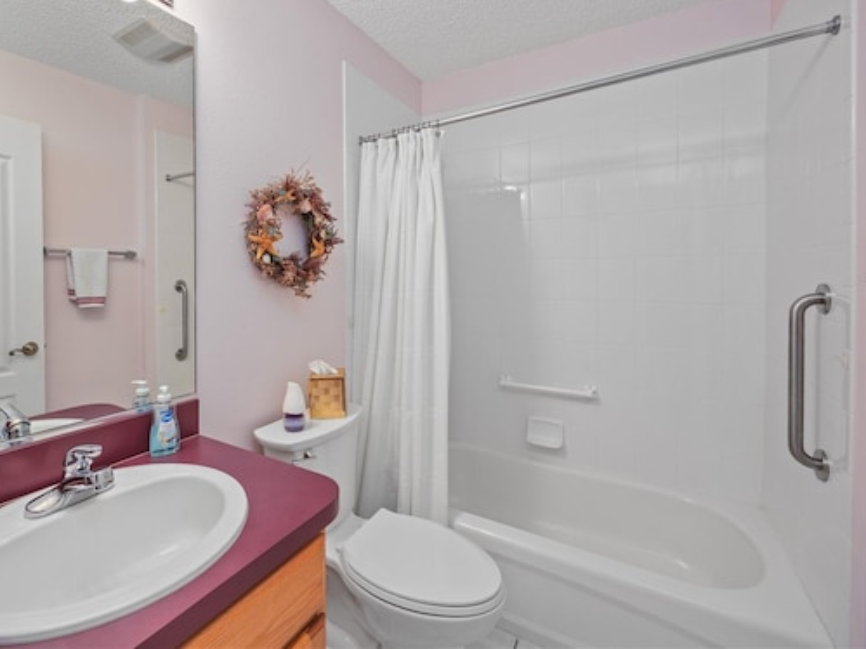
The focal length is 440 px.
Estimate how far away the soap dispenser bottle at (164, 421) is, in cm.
109.6
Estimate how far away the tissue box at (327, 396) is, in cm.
154.9
